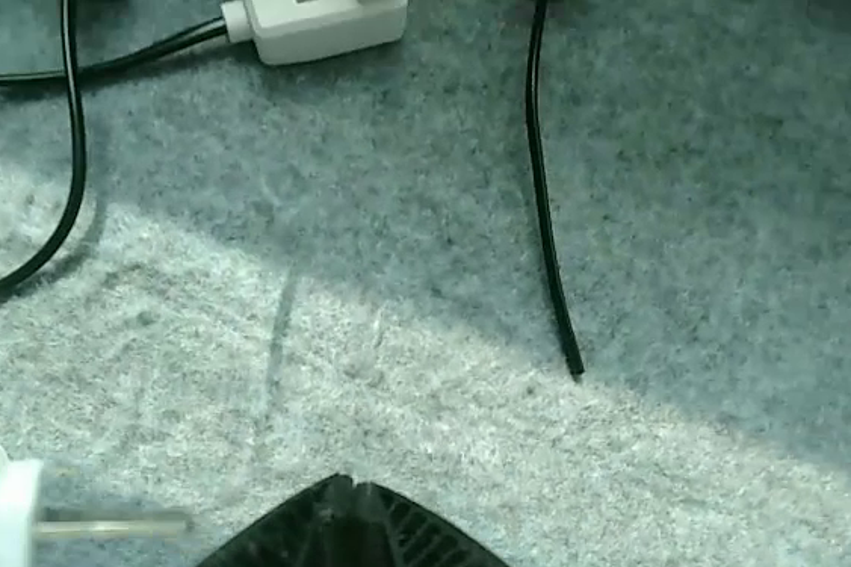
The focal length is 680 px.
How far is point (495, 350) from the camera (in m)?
0.22
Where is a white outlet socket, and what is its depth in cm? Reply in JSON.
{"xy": [313, 20], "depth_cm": 20.6}
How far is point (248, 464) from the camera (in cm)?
20.1
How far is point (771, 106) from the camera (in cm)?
24.6
